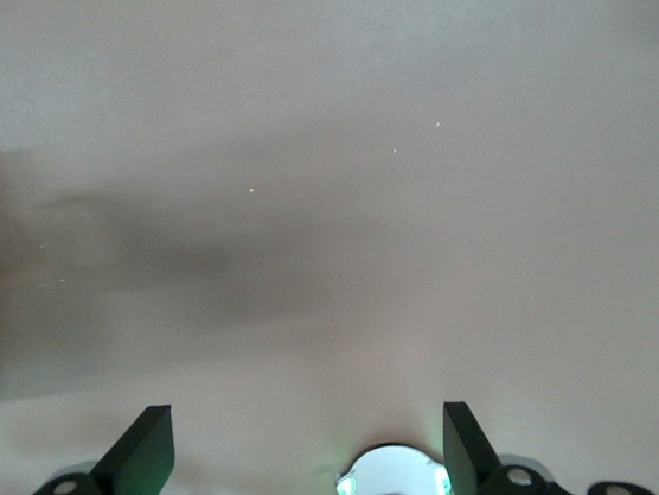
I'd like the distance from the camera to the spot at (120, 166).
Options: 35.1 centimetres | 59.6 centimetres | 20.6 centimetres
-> 59.6 centimetres
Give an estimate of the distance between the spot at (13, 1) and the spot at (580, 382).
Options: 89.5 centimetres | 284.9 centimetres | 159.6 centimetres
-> 89.5 centimetres
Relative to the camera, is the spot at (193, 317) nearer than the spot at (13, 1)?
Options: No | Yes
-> No
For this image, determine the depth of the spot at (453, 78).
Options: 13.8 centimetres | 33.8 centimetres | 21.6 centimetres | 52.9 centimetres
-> 52.9 centimetres
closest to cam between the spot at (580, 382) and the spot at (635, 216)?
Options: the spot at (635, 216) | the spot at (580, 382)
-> the spot at (635, 216)
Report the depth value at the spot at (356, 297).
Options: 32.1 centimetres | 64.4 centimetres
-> 64.4 centimetres
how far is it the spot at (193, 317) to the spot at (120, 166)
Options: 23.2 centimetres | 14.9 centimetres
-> 23.2 centimetres
